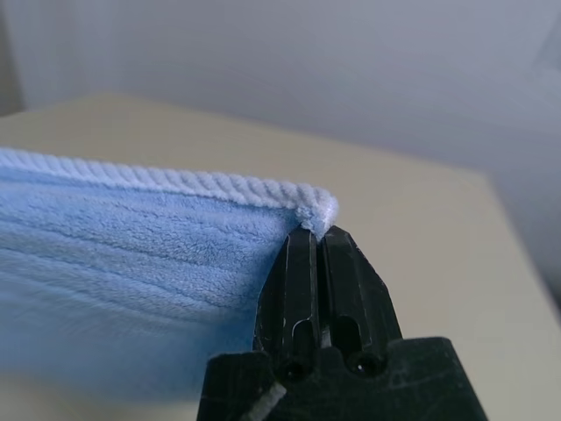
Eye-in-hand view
Q1. So how far away from us is point (450, 377) in this picture?
A1. About 0.063 meters.

Q2. Which sits in front relative to the camera, point (151, 259) or point (341, 317)?
A2. Point (341, 317).

Q3. Is point (345, 295) farther from the camera than point (407, 365)? Yes or no?
A3. Yes.

Q4. Measure the straight-line distance from point (341, 317) to point (61, 214).
A4. About 0.130 meters.

